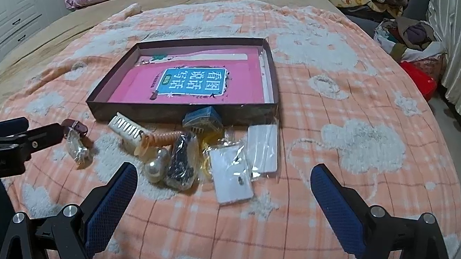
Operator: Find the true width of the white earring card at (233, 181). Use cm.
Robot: Probably around 4.3 centimetres.
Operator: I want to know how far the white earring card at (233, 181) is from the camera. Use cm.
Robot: About 22.6 centimetres.
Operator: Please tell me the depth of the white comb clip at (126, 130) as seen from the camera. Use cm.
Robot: Depth: 26.7 centimetres.
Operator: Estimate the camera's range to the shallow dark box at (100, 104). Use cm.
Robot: The camera is 30.0 centimetres from the shallow dark box at (100, 104).
